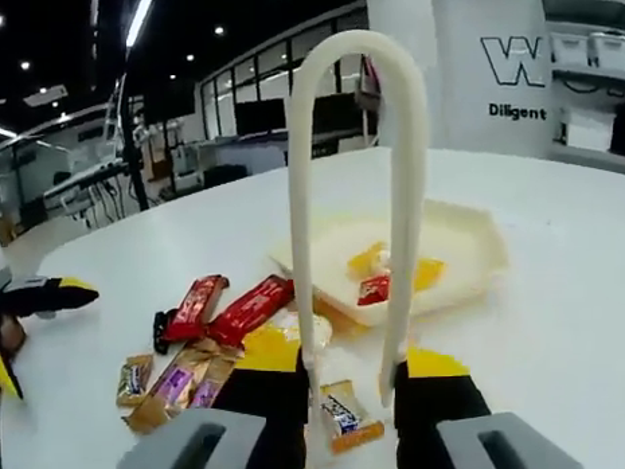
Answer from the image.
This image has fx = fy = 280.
> Depth-wise, the tray @ (465, 265) or the surface at (545, 210): which comes first?
the tray @ (465, 265)
> How far away does the surface at (331, 149) sit from the point where this was shot? Don't use digits.
two hundred thirty-eight centimetres
> Which sits in front relative to the camera, the surface at (479, 183) or the surface at (237, 89)?
the surface at (479, 183)
> Which one is more in the foreground, the surface at (389, 124) or the surface at (295, 54)?
the surface at (389, 124)
> Tell me the distance between the camera and the surface at (262, 62). Don't use digits.
four hundred twenty-four centimetres
